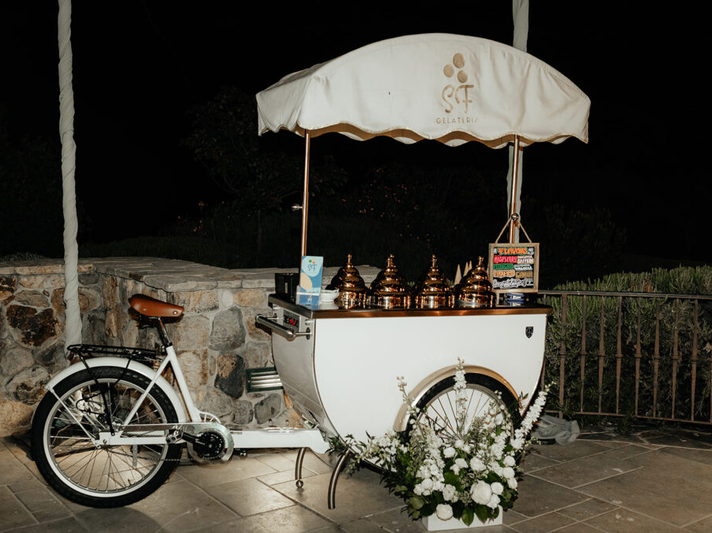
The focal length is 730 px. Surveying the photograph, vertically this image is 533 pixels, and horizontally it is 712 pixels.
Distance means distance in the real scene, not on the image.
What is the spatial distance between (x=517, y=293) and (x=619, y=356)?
1783mm

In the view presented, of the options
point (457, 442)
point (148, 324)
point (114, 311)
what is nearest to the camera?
point (457, 442)

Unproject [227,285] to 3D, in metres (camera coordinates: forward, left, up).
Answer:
(4.73, 0.84, -0.12)

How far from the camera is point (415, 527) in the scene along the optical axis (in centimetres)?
372

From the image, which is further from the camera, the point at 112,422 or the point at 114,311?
the point at 114,311

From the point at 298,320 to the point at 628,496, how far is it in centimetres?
214

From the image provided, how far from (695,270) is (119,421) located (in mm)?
4807

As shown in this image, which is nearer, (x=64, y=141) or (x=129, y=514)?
(x=129, y=514)

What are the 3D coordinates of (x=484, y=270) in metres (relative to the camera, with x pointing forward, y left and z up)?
(4.22, -0.74, -0.02)

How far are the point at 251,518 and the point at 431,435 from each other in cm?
105

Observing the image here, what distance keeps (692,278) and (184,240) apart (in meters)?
6.83

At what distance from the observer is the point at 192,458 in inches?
164

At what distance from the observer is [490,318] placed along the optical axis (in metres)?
4.04

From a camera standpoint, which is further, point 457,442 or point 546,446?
point 546,446

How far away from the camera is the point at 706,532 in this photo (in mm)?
3714

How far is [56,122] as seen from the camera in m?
20.1

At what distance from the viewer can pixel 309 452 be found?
483 cm

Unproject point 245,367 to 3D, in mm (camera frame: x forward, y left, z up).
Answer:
(4844, 739, -672)

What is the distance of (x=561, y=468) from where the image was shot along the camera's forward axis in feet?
15.2

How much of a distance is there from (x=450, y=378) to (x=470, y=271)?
0.68m

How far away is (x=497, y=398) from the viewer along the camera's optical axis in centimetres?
405

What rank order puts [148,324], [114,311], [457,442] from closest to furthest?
[457,442] < [148,324] < [114,311]

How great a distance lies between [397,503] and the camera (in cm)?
404
